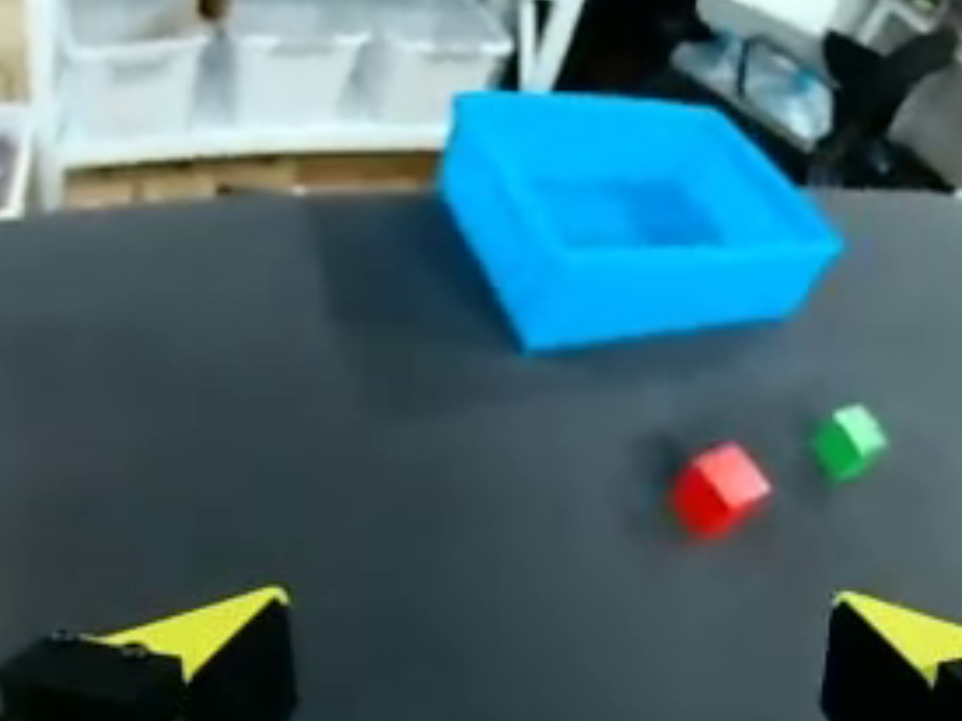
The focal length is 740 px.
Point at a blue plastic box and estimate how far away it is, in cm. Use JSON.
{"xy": [617, 218], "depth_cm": 53.1}
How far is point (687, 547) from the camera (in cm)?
34.4
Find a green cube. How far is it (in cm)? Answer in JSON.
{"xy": [851, 439], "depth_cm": 39.9}
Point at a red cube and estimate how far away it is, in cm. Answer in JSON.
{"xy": [718, 488], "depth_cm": 34.0}
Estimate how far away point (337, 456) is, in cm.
31.7
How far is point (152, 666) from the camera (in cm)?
7.2
